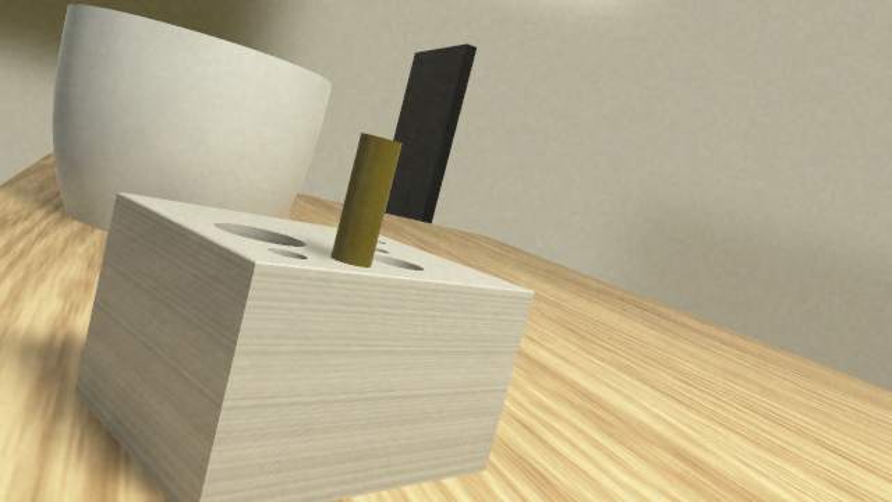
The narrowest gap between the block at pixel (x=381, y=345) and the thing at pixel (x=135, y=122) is 26.1 cm.
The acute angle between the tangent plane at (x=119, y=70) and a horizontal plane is 89°.
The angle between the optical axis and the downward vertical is 85°.
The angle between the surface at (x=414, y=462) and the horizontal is 90°.
